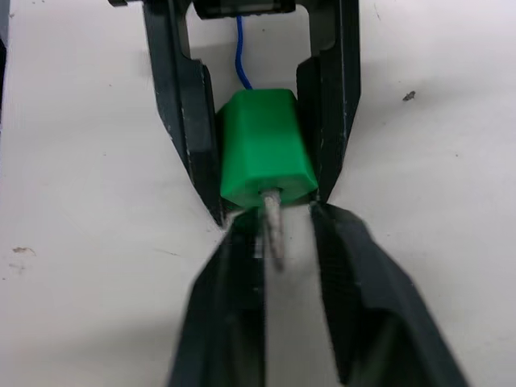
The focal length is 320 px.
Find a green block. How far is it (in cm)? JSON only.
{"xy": [264, 150], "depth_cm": 9.0}
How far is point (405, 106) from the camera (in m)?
0.130
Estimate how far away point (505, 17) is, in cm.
15.6
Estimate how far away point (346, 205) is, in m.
0.111
